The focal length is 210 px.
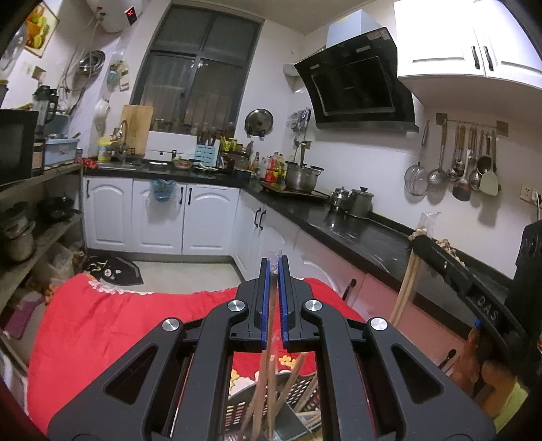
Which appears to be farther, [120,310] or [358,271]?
[358,271]

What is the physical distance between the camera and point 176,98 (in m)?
1.71

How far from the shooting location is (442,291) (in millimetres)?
381

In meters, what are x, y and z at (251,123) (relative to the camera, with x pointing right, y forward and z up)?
(-0.196, 1.947, 0.927)

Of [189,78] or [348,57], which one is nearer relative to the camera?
[348,57]

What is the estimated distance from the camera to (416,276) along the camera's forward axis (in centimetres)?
14.6

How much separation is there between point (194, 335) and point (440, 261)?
0.579 feet

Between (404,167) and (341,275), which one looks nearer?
(341,275)

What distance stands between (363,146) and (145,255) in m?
1.79

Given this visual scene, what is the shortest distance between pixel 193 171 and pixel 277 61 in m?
1.53

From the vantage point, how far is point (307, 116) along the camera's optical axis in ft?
5.80

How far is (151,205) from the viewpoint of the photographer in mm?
1323

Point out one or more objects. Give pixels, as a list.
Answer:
- thin brown chopstick (270, 326)
- black L-shaped countertop (356, 230)
- dark perforated basket (237, 410)
- red floral cloth (102, 322)

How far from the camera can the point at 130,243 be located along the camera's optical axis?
1332 mm

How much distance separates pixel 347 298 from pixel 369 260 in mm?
167

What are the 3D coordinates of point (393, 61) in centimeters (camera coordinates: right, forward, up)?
(60.7, 68.8, 76.3)

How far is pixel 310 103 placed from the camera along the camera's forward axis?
5.866 ft

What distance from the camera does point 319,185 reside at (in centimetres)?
160.9
